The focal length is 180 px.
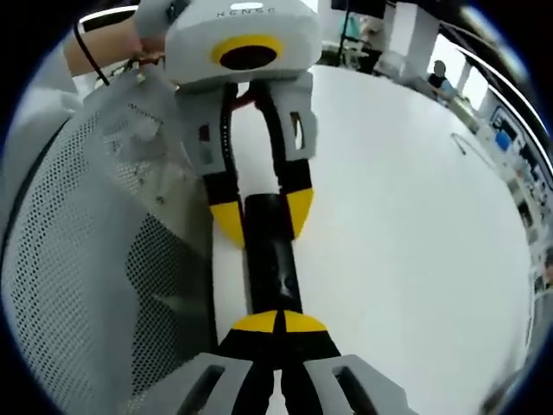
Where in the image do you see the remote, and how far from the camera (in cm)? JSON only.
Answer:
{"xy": [272, 264], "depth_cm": 13.5}

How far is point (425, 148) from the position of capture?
0.255 m

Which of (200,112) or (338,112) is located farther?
(338,112)

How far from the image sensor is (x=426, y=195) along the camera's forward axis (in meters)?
0.195

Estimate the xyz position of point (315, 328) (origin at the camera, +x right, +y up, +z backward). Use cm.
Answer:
(1.8, -5.1, -7.5)

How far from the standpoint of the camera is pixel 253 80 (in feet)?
0.299

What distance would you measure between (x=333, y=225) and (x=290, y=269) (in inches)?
2.53

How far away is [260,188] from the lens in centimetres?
18.8

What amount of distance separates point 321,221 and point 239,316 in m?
0.112

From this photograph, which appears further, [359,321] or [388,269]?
[388,269]

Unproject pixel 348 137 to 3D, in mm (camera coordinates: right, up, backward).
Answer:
(107, 127, -240)

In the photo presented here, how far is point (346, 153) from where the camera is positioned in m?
0.221

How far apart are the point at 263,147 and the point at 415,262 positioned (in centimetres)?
22.6

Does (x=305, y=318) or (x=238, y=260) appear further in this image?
(x=238, y=260)

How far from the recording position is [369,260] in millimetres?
154

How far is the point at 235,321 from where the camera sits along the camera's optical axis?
127mm

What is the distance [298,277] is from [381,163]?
19.4cm

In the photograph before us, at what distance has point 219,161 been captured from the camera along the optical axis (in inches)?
4.36
